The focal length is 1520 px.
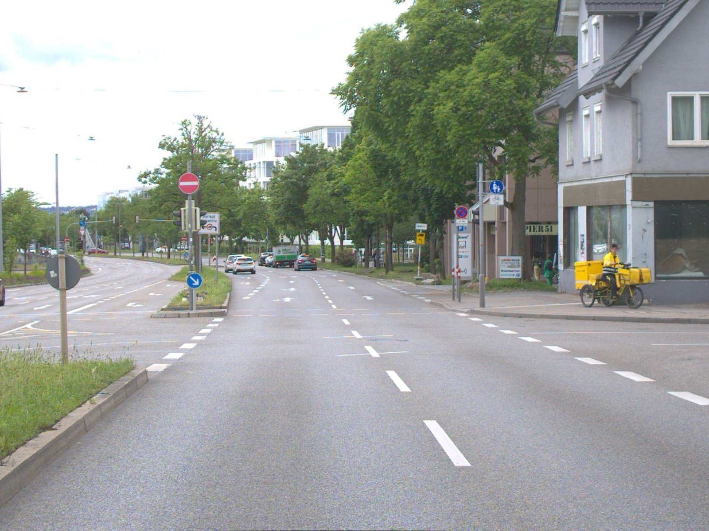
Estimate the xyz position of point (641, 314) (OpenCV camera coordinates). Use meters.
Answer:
(6.80, 1.15, 36.04)

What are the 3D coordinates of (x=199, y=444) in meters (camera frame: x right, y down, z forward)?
(-1.25, 1.45, 12.27)

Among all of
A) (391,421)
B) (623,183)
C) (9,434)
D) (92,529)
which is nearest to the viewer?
(92,529)

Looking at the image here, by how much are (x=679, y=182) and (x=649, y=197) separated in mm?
922

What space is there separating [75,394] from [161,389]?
306cm

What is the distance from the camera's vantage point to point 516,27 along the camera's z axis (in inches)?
2410

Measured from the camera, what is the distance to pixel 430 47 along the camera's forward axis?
59039 millimetres

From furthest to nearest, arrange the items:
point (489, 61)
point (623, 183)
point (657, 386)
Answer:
point (489, 61)
point (623, 183)
point (657, 386)

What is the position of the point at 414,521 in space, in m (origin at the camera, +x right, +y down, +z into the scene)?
(0.35, 1.50, 8.92)

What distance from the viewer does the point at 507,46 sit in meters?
57.9

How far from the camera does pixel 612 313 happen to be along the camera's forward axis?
3623 cm

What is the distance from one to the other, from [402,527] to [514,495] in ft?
4.60

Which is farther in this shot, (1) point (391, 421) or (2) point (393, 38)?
(2) point (393, 38)

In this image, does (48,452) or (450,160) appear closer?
(48,452)

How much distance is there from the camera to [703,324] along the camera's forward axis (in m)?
34.1

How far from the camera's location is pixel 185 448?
39.6ft

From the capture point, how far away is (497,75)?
185ft

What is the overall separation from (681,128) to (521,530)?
3454cm

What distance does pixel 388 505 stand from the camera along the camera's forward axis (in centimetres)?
963

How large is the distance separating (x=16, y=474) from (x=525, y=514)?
10.6ft

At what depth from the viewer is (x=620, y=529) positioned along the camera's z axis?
8.73 metres

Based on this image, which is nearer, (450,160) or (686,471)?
(686,471)

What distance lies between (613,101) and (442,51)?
1388 cm
